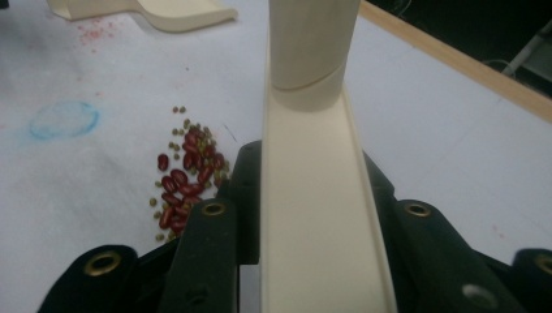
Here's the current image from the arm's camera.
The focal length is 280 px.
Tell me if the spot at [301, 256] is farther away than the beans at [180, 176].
no
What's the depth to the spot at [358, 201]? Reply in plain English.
The spot at [358, 201] sits 7.7 cm from the camera.
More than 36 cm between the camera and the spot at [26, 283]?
no
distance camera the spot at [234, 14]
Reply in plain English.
Measured from the camera, the spot at [234, 14] is 34.6 cm away.
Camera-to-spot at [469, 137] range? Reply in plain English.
From the lens, the spot at [469, 137] is about 27.4 cm away.
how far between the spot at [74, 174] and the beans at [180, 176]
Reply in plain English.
The beans at [180, 176] lie at a distance from the spot at [74, 174] of about 7.3 cm.
